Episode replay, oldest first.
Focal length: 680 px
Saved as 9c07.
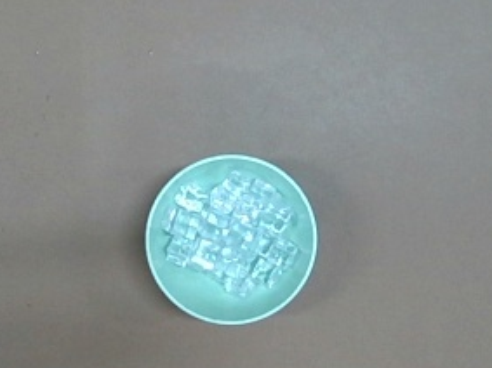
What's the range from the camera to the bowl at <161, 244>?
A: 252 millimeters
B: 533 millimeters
B
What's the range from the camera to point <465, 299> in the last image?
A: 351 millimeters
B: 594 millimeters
B
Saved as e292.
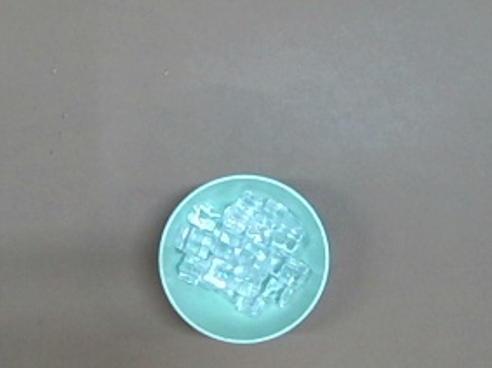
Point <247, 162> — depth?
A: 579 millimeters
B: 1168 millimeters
A
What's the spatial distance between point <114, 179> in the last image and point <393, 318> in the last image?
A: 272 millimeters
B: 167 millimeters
A
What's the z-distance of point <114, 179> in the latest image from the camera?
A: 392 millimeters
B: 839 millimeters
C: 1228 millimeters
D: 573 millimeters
D
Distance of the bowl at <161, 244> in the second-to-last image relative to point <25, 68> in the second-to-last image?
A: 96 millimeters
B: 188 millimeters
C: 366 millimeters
B
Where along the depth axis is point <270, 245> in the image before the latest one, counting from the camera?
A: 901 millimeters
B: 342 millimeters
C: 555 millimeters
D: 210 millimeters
C
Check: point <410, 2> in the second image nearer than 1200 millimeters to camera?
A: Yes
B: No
A
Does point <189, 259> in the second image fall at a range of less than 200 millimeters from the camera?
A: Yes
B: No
B
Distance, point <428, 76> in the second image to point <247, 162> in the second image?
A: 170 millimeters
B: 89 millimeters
A
